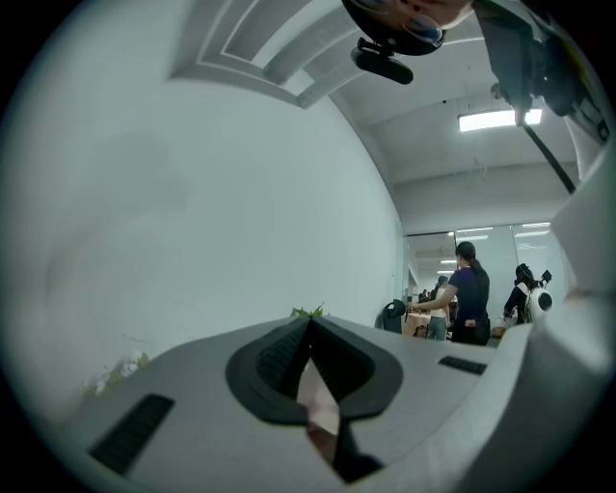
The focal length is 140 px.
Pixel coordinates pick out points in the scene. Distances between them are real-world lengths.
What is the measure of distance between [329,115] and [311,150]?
485 mm

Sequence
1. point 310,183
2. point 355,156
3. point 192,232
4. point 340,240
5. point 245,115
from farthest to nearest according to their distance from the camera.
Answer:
1. point 355,156
2. point 340,240
3. point 310,183
4. point 245,115
5. point 192,232

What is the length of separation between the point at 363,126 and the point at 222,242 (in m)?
2.192

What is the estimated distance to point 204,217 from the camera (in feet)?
1.015

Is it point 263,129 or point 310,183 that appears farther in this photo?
point 310,183

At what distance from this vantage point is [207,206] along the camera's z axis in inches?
12.37

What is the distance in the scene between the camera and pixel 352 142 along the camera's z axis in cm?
101.1

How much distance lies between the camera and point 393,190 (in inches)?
100.74

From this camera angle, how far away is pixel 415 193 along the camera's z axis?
2.295 metres

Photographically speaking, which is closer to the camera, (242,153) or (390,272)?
(242,153)

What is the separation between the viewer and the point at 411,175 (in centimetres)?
215.3

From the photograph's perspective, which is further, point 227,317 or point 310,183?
point 310,183

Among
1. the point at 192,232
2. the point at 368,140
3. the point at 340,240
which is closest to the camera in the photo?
the point at 192,232

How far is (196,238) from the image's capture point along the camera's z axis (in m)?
0.294

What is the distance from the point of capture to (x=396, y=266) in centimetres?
177.6

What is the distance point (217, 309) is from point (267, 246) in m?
0.225

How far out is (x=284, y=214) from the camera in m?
0.493

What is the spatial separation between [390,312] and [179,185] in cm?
159.8

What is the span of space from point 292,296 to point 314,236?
0.255m

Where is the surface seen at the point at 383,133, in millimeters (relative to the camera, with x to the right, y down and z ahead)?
(1123, -1685, 1706)

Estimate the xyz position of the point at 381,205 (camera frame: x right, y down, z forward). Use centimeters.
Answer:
(75.7, -41.9, 138.4)

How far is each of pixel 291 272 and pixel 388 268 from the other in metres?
1.361

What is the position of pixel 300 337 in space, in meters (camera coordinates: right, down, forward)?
(-0.005, 0.065, 0.094)
